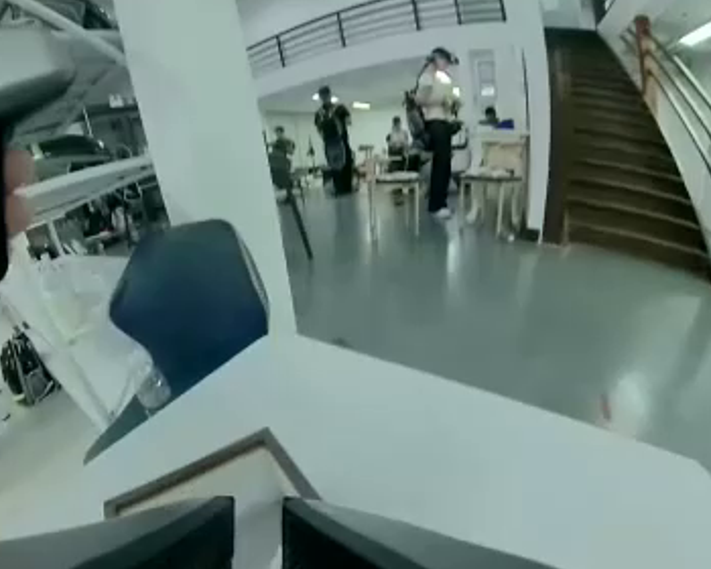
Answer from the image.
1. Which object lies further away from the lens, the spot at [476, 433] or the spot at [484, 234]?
spot at [484, 234]
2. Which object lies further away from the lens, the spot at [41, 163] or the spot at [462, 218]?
spot at [462, 218]
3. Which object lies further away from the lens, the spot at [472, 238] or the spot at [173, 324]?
spot at [472, 238]
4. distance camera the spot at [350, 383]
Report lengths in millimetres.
348
